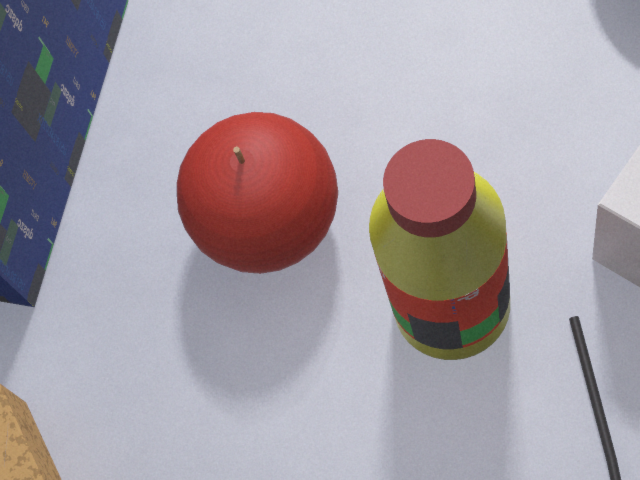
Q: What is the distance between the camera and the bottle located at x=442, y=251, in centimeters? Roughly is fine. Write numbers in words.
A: Forty-four centimetres.
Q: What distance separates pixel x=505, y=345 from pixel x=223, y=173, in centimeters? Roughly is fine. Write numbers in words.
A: Thirteen centimetres.
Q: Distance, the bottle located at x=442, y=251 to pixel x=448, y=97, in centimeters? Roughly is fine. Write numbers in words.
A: Fifteen centimetres.
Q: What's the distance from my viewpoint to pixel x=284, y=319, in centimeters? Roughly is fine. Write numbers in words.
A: Fifty-five centimetres.
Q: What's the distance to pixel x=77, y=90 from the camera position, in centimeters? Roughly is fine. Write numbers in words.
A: Fifty-eight centimetres.
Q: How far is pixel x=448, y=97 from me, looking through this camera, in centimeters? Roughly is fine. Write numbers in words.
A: Fifty-eight centimetres.
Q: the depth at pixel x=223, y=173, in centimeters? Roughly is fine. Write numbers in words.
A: Fifty-one centimetres.
